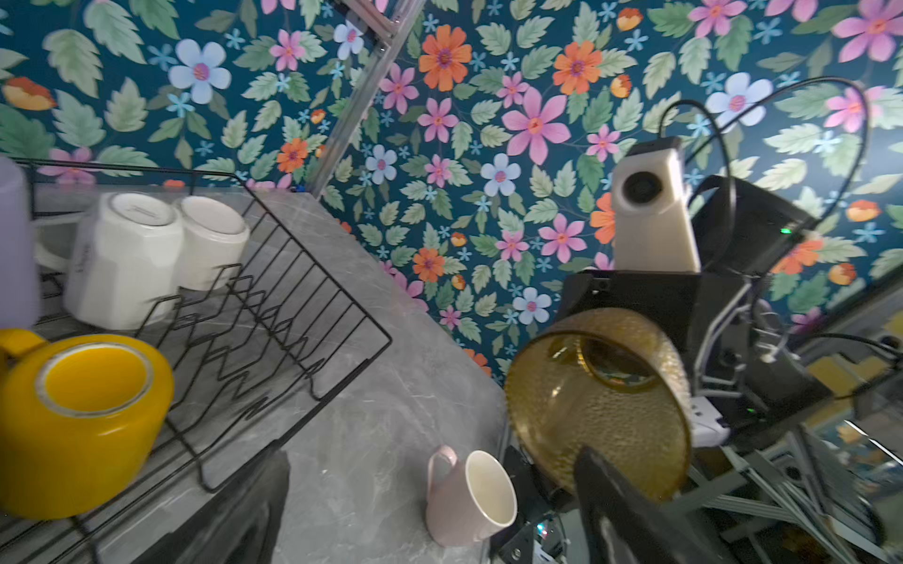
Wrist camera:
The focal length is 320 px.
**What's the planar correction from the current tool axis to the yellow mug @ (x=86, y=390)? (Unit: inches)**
left by 8.4 inches, then down by 2.1 inches

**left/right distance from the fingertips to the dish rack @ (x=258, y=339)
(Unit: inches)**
left by 9.8 inches

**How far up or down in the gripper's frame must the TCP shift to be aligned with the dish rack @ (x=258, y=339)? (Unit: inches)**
down by 7.0 inches

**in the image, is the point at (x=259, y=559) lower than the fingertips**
yes

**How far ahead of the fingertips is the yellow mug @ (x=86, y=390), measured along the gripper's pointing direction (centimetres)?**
8.1 centimetres

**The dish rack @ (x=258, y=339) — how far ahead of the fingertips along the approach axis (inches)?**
11.9 inches

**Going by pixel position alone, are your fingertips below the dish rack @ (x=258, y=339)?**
yes

